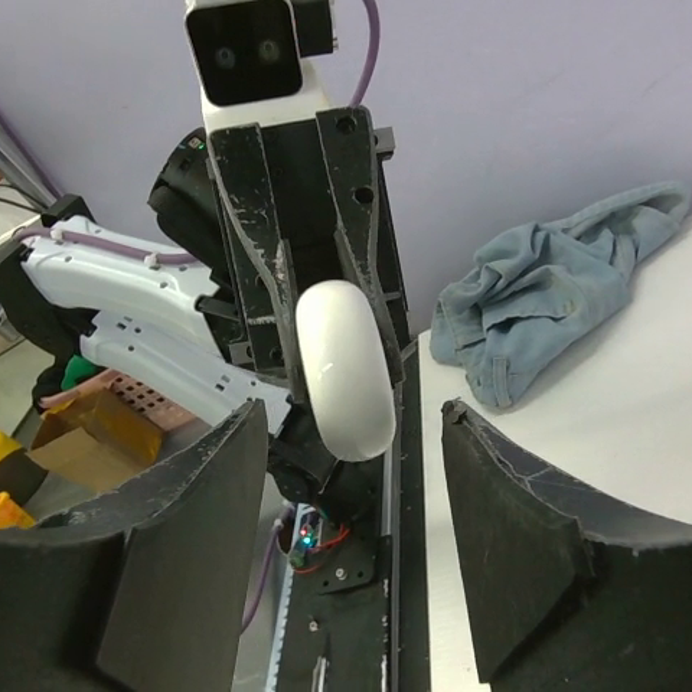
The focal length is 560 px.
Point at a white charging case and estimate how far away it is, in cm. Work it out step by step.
Pixel: (343, 361)
Opposite edges: (326, 281), (364, 459)
Size in the image = √((364 − 326)² + (459 − 281)²) = 182 px
Real size ≈ 4.7 cm
Depth = focal length × real size / size in the image = 560 × 4.7 / 182 = 14.5 cm
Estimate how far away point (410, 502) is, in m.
0.588
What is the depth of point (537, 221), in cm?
72.2
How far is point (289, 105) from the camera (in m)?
0.231
